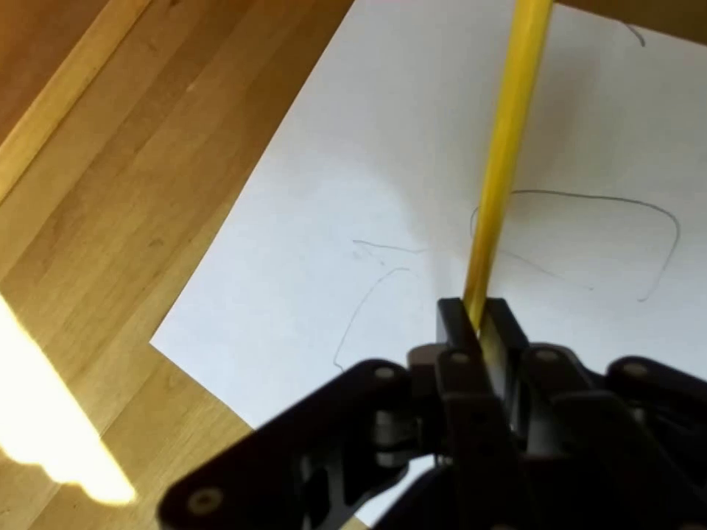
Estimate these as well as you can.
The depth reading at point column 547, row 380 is 11.6 cm.
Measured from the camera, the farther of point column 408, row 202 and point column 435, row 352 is point column 408, row 202.
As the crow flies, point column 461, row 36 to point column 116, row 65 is 20.2 cm.
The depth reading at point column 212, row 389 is 24.6 cm.
